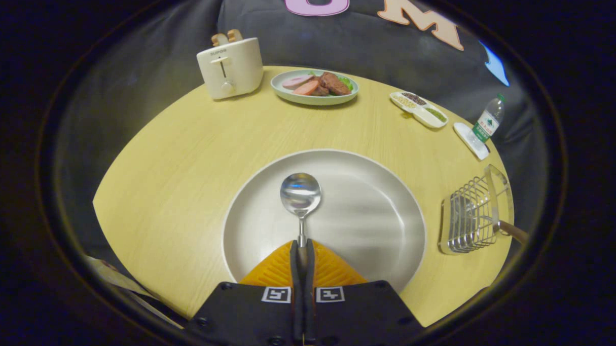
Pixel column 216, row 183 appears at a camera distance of 21.0 centimetres.
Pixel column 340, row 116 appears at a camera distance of 30.3 centimetres.
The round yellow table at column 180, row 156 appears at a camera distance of 24.2 centimetres.
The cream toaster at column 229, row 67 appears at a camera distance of 26.5 centimetres.
